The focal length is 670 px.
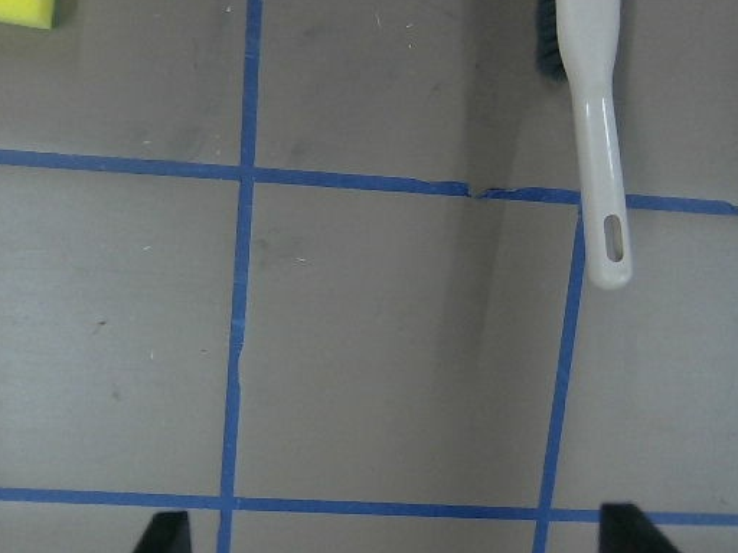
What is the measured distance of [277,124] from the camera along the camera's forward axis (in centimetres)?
44.6

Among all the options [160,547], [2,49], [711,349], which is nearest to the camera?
[160,547]

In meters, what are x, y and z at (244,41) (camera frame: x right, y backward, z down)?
(-0.082, -0.436, -0.154)

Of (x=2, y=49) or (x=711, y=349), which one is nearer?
(x=2, y=49)

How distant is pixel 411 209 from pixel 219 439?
214 mm

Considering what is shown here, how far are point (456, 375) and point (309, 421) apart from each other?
0.11 m

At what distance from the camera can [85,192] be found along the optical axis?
0.44 metres

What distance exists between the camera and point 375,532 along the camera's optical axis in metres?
0.50

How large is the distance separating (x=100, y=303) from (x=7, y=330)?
0.217ft

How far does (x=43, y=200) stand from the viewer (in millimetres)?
438

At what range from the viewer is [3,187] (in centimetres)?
43.4

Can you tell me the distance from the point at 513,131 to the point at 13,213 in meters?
0.34

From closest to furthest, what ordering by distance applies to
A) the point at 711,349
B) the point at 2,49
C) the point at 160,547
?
the point at 160,547 → the point at 2,49 → the point at 711,349

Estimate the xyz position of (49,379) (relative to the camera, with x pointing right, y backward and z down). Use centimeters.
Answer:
(-22.3, -45.6, 7.2)

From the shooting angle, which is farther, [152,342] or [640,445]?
[640,445]

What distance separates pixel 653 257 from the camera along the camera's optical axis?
1.600 feet

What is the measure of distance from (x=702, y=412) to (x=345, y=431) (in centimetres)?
26.8

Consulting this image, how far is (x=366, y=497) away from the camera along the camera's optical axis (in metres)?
0.49

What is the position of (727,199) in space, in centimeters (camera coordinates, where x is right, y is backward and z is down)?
(25.4, -48.7, -5.5)

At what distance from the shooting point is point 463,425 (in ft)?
1.62

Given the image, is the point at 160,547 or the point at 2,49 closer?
the point at 160,547

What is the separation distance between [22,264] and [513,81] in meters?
0.35

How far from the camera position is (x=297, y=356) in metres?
0.47
